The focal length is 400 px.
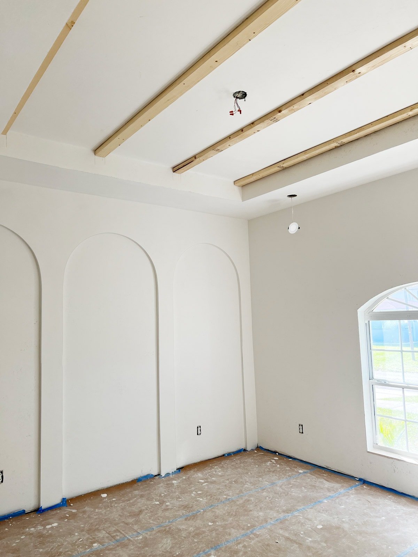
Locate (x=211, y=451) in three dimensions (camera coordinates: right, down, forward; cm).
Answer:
(3, 204, 472)

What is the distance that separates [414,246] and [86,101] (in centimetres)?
302

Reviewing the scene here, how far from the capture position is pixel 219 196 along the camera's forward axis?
4410 mm

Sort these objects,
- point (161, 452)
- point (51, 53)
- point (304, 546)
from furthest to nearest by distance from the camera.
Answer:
point (161, 452)
point (304, 546)
point (51, 53)

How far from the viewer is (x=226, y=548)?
2.88m

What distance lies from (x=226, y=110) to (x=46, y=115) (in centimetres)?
134

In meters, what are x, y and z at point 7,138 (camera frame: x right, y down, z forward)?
(-1.59, -1.10, 3.15)

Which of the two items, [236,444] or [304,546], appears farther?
[236,444]

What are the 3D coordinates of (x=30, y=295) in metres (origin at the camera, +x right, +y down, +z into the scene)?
(-1.65, 0.15, 3.69)

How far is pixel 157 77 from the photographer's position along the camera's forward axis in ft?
8.38

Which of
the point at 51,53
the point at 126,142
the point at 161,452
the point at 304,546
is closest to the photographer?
the point at 51,53

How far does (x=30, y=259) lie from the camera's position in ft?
12.2

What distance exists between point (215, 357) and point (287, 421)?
1132 millimetres

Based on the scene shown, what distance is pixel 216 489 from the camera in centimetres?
386

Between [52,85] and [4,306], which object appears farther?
[4,306]

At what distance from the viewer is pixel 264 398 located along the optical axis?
16.6 feet

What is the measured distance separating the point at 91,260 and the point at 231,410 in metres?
2.51

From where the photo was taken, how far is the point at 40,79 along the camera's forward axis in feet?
8.38

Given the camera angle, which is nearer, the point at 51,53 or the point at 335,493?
the point at 51,53

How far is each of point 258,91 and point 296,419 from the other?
3560 millimetres

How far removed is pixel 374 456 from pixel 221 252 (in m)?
2.82

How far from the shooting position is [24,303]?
3.66 meters

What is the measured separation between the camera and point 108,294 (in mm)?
4180
